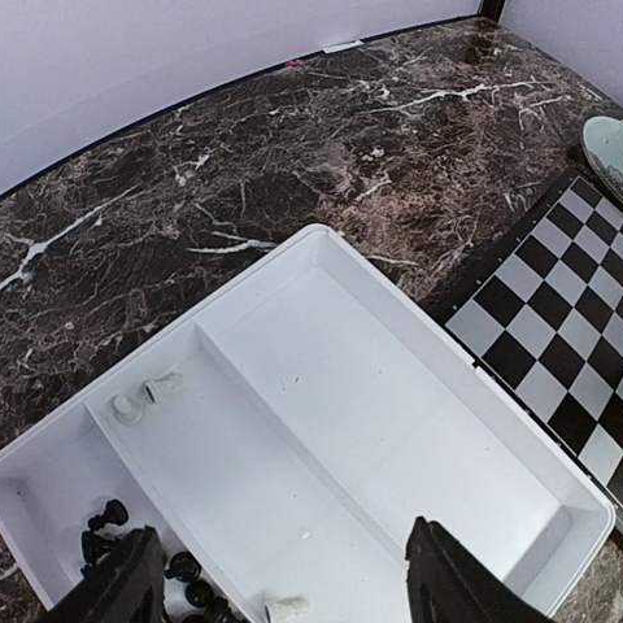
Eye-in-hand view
Is the checkered board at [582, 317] on the gripper's right or left side?
Going by the photo, right.
Is the white tray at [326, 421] on the gripper's right or left side?
Going by the photo, right.
Is the pawn at [114, 513] on the gripper's right or left side?
Going by the photo, left.
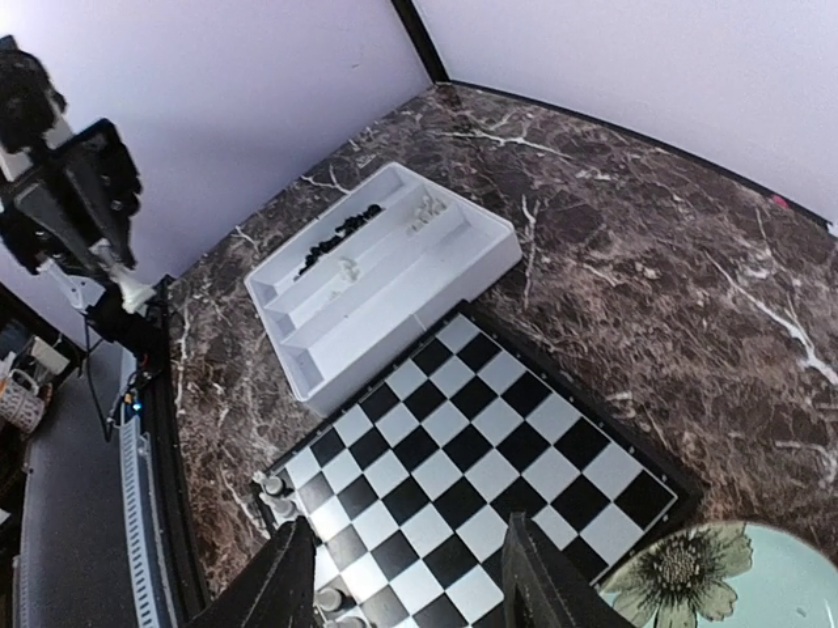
Is the pale green flowered plate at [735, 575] on the gripper's right or left side?
Going by the photo, right.
Is the white tray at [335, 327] on the gripper's right or left side?
Going by the photo, left.
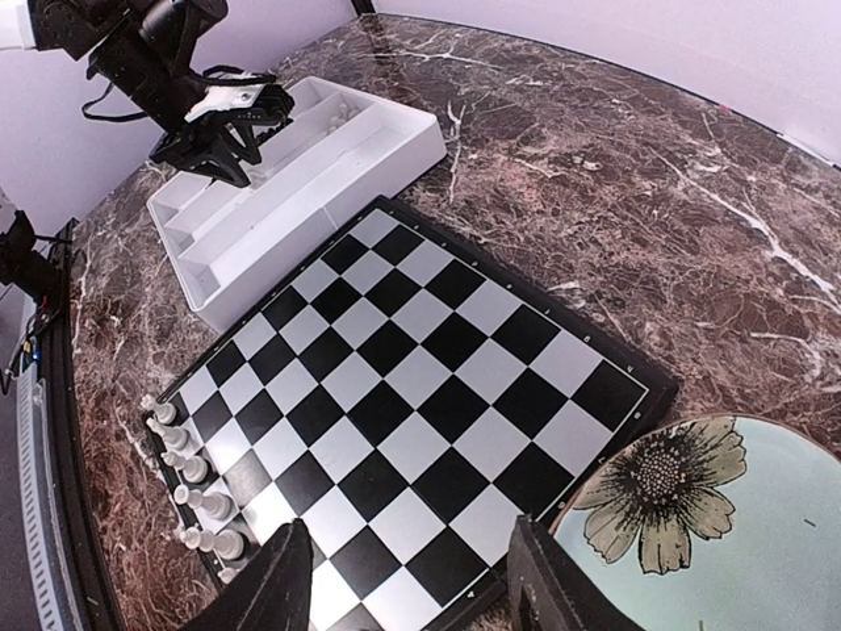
Is the white tray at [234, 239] on the gripper's right or left side?
Going by the photo, left.
Is the small white pawn at [164, 413] on the gripper's right or left side?
Going by the photo, left.
